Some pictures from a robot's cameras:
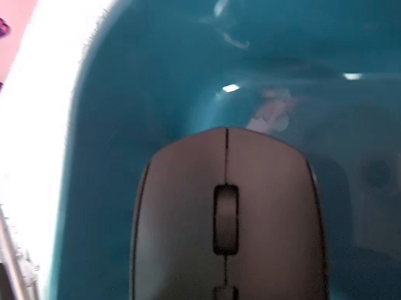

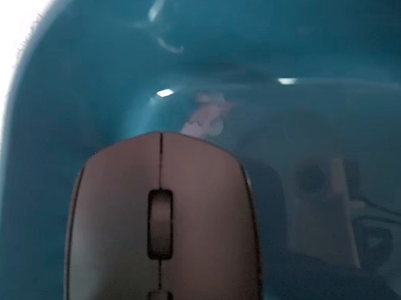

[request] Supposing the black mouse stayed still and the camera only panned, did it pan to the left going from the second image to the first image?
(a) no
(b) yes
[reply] (b)
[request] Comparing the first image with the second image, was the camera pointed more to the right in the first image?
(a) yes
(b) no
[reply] (b)
